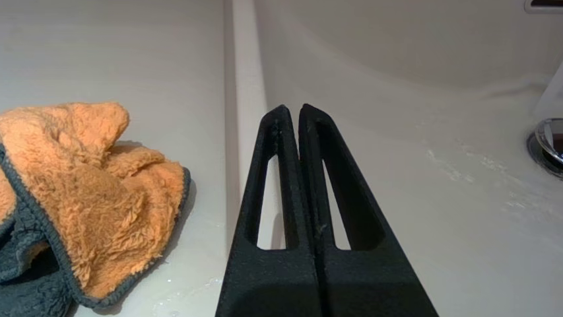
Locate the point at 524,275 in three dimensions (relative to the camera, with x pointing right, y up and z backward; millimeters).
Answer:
(135, -65, -250)

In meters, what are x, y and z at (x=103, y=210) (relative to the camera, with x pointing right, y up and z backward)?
(-0.076, -0.022, -0.179)

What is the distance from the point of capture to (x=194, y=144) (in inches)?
10.79

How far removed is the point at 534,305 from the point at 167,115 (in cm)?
24.5

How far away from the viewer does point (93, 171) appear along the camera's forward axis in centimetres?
18.1

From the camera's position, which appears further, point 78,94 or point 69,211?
point 78,94

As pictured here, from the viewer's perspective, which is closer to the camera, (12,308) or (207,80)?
(12,308)

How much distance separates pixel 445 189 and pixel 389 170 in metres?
0.038

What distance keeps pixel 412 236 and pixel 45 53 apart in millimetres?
307

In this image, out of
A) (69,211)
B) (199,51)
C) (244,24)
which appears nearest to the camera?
(69,211)

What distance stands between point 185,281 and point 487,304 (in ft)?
0.517

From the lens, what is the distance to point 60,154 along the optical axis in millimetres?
172

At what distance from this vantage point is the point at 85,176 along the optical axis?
177mm

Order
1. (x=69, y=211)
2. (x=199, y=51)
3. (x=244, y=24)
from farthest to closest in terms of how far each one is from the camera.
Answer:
(x=199, y=51), (x=244, y=24), (x=69, y=211)

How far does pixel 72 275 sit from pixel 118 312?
0.033 meters

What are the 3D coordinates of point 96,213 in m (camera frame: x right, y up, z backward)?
(-0.078, -0.023, -0.177)

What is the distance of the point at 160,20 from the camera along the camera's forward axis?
37.9 cm

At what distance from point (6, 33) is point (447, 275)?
383mm

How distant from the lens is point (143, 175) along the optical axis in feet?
0.680

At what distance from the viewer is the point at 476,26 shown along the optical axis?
0.366m

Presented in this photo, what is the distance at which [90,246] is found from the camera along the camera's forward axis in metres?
0.175

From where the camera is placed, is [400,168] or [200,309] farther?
[400,168]

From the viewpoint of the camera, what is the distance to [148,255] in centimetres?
19.9
